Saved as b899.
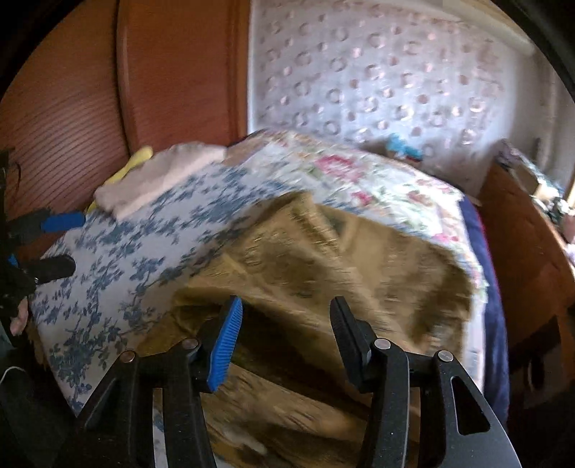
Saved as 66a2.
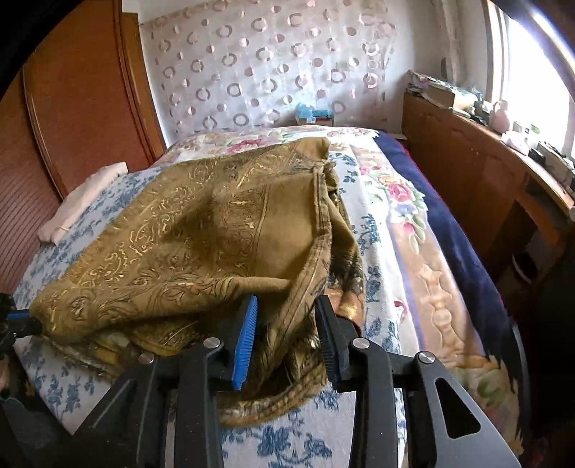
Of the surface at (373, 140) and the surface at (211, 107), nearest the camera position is the surface at (373, 140).
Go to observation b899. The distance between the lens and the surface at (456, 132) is 1329 mm.
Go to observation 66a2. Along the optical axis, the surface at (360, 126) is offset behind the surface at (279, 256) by 1620 mm.
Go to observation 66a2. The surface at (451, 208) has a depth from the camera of 1165 mm.
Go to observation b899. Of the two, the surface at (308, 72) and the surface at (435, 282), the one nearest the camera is the surface at (435, 282).
